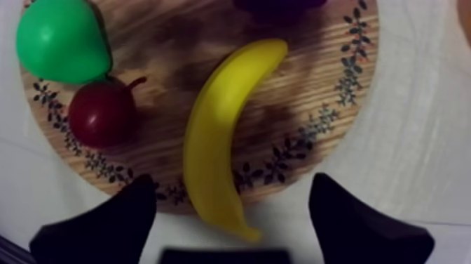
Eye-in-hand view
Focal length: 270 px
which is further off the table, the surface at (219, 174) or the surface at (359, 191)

surface at (219, 174)

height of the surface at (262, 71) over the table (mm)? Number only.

31

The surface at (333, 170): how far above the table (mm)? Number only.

0

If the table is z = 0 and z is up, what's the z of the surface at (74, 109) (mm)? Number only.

42

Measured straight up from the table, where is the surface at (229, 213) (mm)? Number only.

34

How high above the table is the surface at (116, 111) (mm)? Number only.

32

